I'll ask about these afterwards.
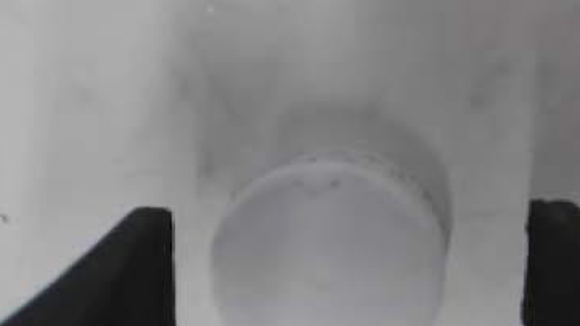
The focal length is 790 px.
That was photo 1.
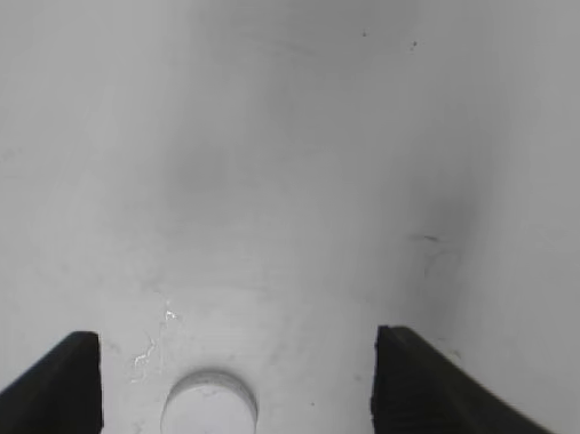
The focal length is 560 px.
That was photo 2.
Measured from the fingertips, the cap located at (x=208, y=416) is 12.1 cm away.
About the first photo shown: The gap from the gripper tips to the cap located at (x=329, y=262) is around 1.7 cm.
